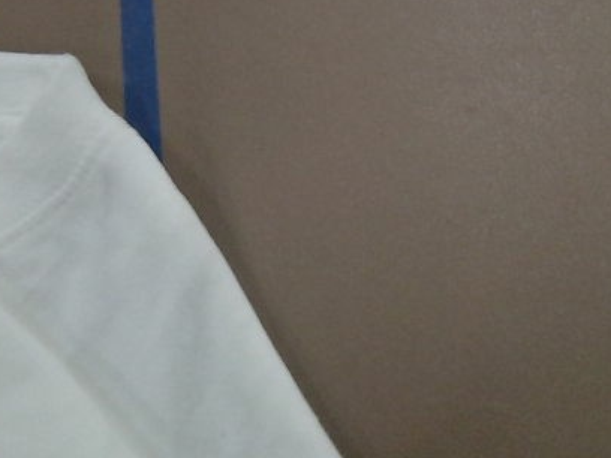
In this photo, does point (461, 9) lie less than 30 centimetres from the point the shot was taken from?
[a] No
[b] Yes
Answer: b
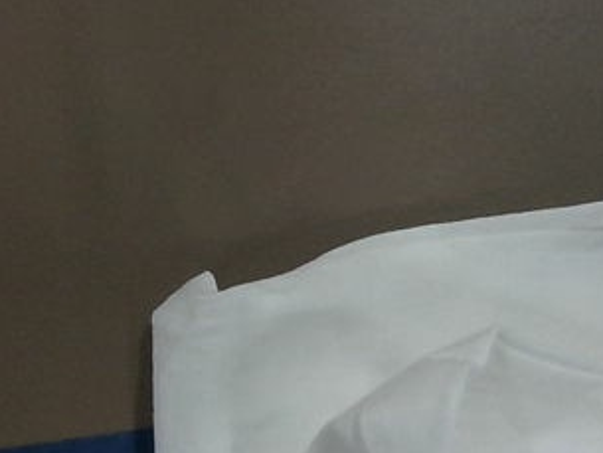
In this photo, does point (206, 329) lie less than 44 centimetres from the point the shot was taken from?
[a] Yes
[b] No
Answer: a
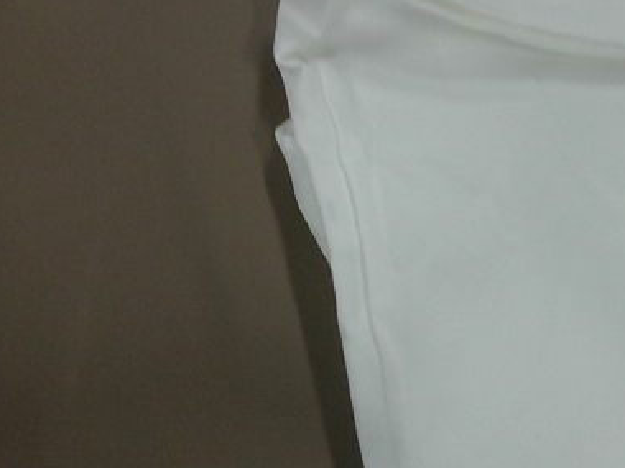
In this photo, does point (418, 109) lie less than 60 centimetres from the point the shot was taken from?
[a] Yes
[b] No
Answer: a
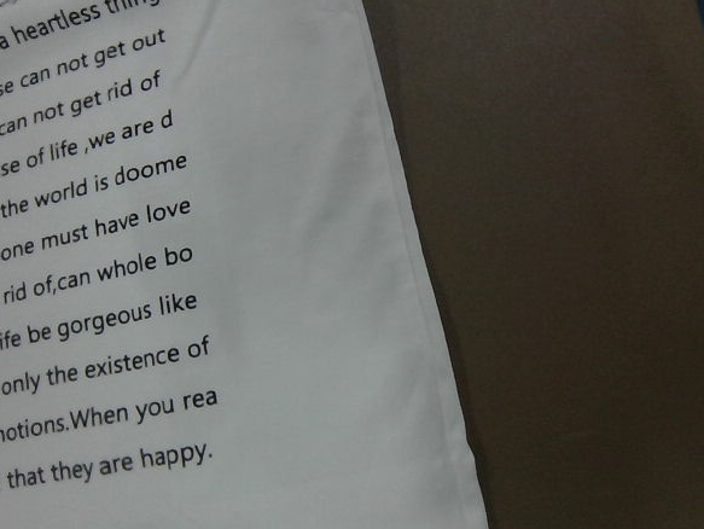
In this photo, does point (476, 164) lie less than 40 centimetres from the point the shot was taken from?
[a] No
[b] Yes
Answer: b
